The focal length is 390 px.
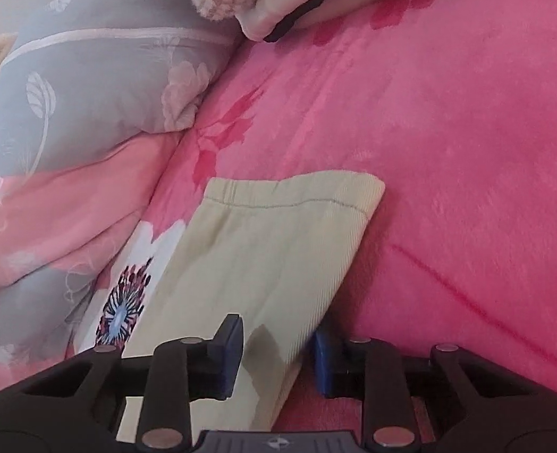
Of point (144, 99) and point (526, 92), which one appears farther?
point (144, 99)

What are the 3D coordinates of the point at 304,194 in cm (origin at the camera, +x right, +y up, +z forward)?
(1.1, 1.4, 17.3)

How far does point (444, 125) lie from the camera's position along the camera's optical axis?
14.2 centimetres

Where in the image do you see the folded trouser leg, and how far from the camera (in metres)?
[272, 258], 0.163 metres

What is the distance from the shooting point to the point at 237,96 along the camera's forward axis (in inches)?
16.24

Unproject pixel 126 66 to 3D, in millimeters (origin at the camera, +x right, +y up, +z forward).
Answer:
(-169, 178, 397)

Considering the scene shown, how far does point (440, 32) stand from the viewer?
17.4cm

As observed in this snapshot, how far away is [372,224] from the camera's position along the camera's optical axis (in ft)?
0.49

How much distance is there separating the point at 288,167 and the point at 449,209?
0.12 metres

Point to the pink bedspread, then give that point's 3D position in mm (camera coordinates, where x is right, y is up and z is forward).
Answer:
(522, 157), at (76, 22, 106)

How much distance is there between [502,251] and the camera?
0.327ft

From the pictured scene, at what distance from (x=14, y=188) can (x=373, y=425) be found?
432 mm

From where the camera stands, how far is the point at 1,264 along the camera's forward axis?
38.5 cm

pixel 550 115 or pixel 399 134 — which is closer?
pixel 550 115

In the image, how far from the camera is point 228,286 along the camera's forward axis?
0.18 metres

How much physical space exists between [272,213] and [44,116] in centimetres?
33.0

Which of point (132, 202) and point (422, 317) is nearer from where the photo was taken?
point (422, 317)

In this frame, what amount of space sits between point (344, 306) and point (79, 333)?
0.42 m

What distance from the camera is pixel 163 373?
78 mm
